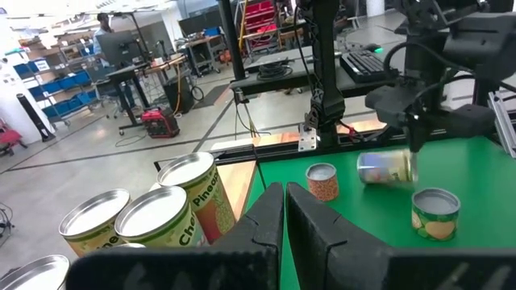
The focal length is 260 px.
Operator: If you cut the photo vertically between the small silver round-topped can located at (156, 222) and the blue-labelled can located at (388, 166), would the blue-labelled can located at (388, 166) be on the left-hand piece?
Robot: no
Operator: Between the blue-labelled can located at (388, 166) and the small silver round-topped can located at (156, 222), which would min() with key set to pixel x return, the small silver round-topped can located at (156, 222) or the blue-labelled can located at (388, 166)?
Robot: the small silver round-topped can
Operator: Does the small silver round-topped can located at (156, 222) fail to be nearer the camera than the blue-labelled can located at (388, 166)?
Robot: no
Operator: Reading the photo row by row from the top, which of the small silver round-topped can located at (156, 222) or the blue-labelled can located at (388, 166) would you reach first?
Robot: the blue-labelled can
